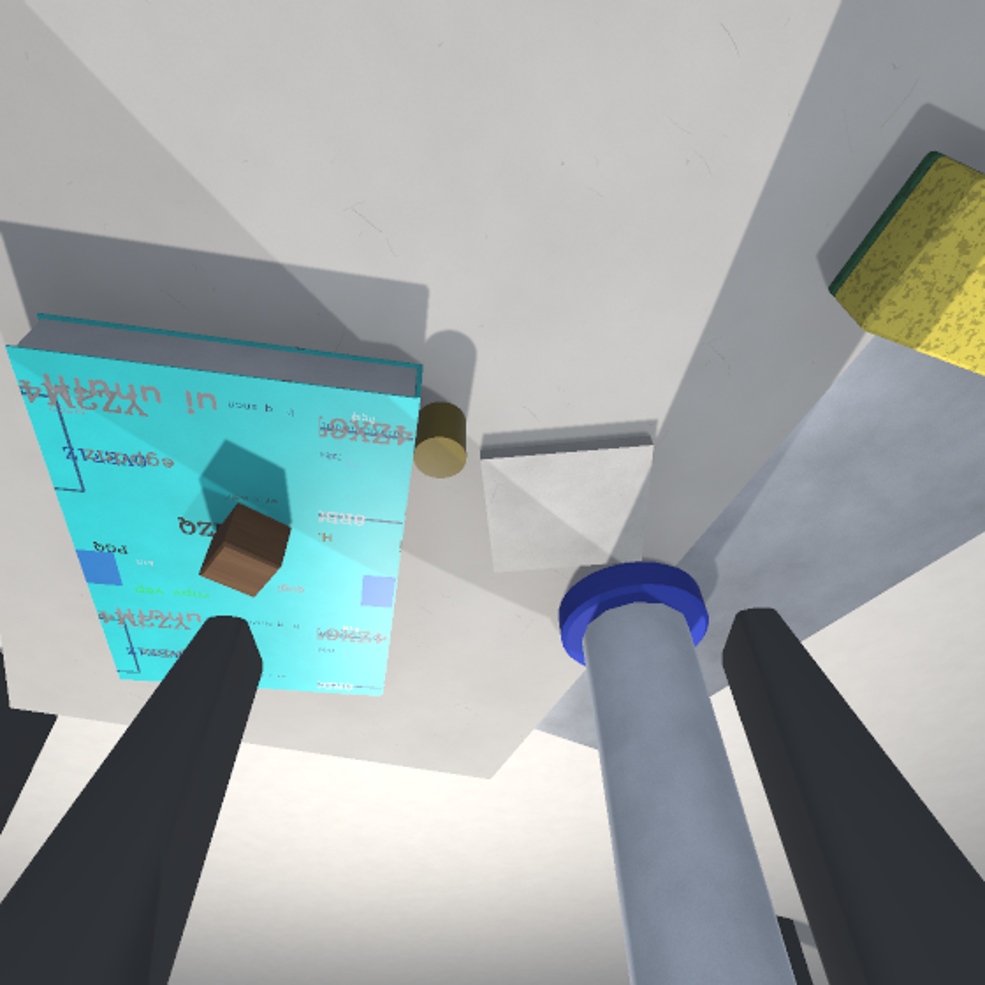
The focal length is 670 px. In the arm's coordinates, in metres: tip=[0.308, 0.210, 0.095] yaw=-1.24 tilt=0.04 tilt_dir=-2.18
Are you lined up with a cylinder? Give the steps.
Cylinder: pixel (440, 440)
Spot straight below the gripper: (475, 218)
Offset right in the picture: about -0.018 m
Offset up in the picture: about -0.086 m
Picture right, in the arm's axes = (cos(yaw), sin(yaw)) = (cos(-1.24), sin(-1.24)) = (0.325, -0.946)
Picture up, in the arm's axes = (-sin(yaw), cos(yaw)) = (0.946, 0.325)
Move = offset right * picture right + offset up * picture up = -0.018 * (0.325, -0.946) + (-0.086) * (0.946, 0.325) = (-0.087, -0.011) m
Target = tip + move = (0.308, 0.210) + (-0.087, -0.011) = (0.221, 0.199) m
Distance to move = sqrt((-0.087)^2 + (-0.011)^2) = 0.088 m
Lined up (within 0.02 m)? 0.088 >= 0.02, so no
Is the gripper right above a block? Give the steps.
Block: pixel (245, 551)
Spot straight below the gripper: (475, 218)
Offset right in the picture: about -0.106 m
Offset up in the picture: about -0.124 m
Picture right, in the arm's axes = (cos(yaw), sin(yaw)) = (cos(-1.24), sin(-1.24)) = (0.325, -0.946)
Picture up, in the arm's axes = (-sin(yaw), cos(yaw)) = (0.946, 0.325)
Move = offset right * picture right + offset up * picture up = -0.106 * (0.325, -0.946) + (-0.124) * (0.946, 0.325) = (-0.152, 0.060) m
Target = tip + move = (0.308, 0.210) + (-0.152, 0.060) = (0.156, 0.270) m
Distance to move = sqrt((-0.152)^2 + 0.060^2) = 0.163 m
Lined up (within 0.02 m)? 0.163 >= 0.02, so no
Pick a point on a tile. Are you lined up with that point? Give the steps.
Tile: pixel (567, 503)
Spot straight below the gripper: (475, 218)
Offset right in the picture: about 0.045 m
Offset up in the picture: about -0.144 m
Picture right, in the arm's axes = (cos(yaw), sin(yaw)) = (cos(-1.24), sin(-1.24)) = (0.325, -0.946)
Picture up, in the arm's axes = (-sin(yaw), cos(yaw)) = (0.946, 0.325)
Move = offset right * picture right + offset up * picture up = 0.045 * (0.325, -0.946) + (-0.144) * (0.946, 0.325) = (-0.122, -0.089) m
Target = tip + move = (0.308, 0.210) + (-0.122, -0.089) = (0.186, 0.121) m
Distance to move = sqrt((-0.122)^2 + (-0.089)^2) = 0.151 m
Lined up (within 0.02 m)? 0.151 >= 0.02, so no
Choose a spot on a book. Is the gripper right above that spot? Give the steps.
Book: pixel (210, 449)
Spot straight below the gripper: (475, 218)
Offset right in the picture: about -0.118 m
Offset up in the picture: about -0.087 m
Picture right, in the arm's axes = (cos(yaw), sin(yaw)) = (cos(-1.24), sin(-1.24)) = (0.325, -0.946)
Picture up, in the arm's axes = (-sin(yaw), cos(yaw)) = (0.946, 0.325)
Move = offset right * picture right + offset up * picture up = -0.118 * (0.325, -0.946) + (-0.087) * (0.946, 0.325) = (-0.121, 0.083) m
Target = tip + move = (0.308, 0.210) + (-0.121, 0.083) = (0.187, 0.293) m
Distance to move = sqrt((-0.121)^2 + 0.083^2) = 0.147 m
Lined up (within 0.02 m)? 0.147 >= 0.02, so no
